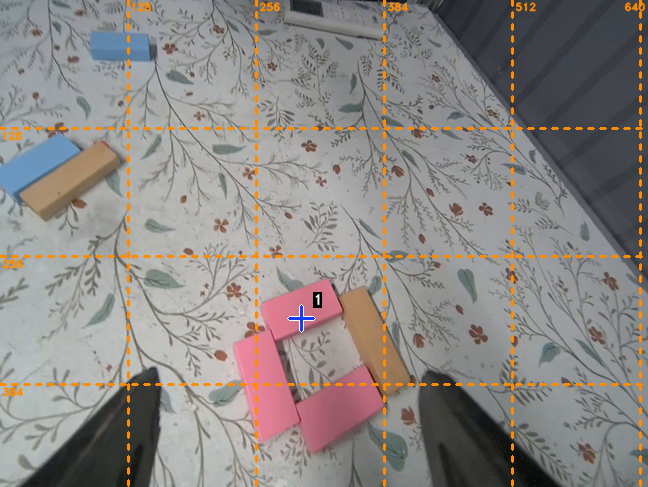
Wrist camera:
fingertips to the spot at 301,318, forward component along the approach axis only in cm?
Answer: Approximately 14.0 centimetres.
